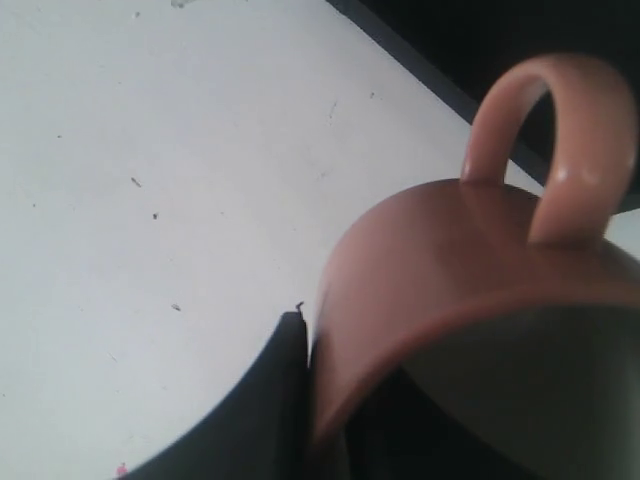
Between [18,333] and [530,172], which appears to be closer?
[18,333]

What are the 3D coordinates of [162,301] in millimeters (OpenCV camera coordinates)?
(-85, 46, 271)

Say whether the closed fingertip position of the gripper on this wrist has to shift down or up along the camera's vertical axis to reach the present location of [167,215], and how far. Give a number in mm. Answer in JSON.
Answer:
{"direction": "up", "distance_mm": 33}

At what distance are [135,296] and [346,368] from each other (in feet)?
0.69

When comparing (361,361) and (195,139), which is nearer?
(361,361)

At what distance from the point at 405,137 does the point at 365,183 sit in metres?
0.04

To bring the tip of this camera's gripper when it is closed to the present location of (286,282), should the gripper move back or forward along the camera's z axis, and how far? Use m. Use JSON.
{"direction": "forward", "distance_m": 0.156}

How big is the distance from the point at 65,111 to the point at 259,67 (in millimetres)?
116

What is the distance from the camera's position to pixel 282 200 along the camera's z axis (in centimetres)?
28.5

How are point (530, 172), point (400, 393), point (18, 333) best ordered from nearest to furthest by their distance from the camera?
point (400, 393) → point (18, 333) → point (530, 172)

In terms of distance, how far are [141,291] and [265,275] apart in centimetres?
6.8

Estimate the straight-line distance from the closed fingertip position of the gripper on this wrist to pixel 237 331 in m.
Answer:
0.16

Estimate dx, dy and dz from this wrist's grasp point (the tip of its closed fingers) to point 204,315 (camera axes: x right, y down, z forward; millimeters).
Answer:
(-64, 22, 151)

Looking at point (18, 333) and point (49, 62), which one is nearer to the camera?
point (18, 333)

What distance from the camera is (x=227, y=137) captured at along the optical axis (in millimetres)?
291

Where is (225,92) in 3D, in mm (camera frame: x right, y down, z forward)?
(-56, -76, 297)

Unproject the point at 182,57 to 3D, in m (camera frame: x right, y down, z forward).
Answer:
(-0.083, -0.097, 0.300)

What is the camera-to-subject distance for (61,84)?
0.29 metres

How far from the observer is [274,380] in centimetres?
8.5

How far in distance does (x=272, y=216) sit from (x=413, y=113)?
10.7 cm

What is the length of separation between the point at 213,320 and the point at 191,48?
0.538 ft

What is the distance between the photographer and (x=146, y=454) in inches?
10.13

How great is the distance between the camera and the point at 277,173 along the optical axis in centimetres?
28.8

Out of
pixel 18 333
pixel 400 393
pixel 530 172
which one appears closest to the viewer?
pixel 400 393

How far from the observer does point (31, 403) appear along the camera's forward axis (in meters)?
0.26

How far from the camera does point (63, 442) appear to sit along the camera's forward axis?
0.26 m

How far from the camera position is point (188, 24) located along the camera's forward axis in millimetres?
305
